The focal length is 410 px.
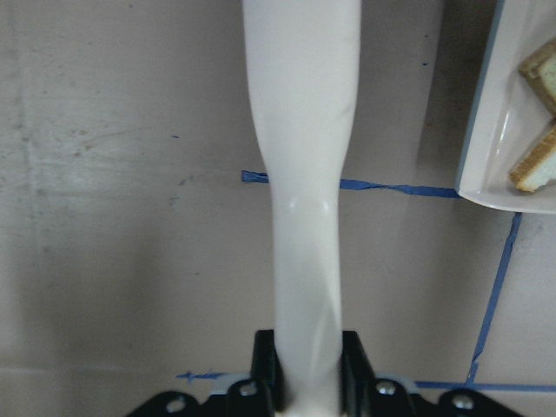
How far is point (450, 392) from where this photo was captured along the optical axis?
10.6cm

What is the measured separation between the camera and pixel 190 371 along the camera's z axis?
467mm

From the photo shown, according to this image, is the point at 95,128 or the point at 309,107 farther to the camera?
the point at 95,128

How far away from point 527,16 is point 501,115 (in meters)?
0.077

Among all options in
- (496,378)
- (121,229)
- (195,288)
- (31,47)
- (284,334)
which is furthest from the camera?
(496,378)

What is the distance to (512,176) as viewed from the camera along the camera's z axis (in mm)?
363

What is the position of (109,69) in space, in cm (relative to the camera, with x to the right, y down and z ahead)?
(-15.1, -11.9, 35.0)

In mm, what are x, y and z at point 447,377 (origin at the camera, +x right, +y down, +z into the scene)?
(199, 207, 497)

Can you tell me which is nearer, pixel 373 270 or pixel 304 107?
pixel 304 107

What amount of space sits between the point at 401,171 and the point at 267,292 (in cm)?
18.9

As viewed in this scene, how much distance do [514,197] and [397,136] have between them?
4.64 inches

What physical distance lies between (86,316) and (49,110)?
21.2cm

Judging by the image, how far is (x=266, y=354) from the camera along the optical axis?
133mm

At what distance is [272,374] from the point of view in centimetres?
12.4

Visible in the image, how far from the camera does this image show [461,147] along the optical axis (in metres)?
0.395

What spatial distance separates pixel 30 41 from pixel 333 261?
34.0cm

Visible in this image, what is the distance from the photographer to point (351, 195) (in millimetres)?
405

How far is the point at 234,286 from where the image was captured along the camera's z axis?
0.434 m

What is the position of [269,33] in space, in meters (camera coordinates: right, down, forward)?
(-0.005, -0.061, 0.141)

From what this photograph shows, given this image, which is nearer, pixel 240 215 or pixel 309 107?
pixel 309 107

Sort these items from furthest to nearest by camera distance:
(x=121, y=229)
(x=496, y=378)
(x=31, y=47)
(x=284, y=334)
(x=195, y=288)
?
(x=496, y=378)
(x=195, y=288)
(x=121, y=229)
(x=31, y=47)
(x=284, y=334)

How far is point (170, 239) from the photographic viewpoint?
40.9 centimetres

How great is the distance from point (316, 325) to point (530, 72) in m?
0.305
